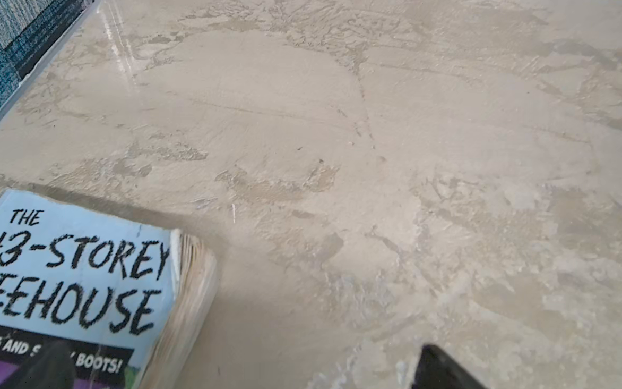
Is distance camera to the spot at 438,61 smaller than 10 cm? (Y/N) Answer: N
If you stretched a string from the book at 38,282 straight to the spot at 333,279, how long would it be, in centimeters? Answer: 14
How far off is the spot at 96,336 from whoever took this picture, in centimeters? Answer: 13
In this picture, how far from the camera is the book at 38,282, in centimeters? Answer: 14
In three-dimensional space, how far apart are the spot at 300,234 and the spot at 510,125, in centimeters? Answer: 16
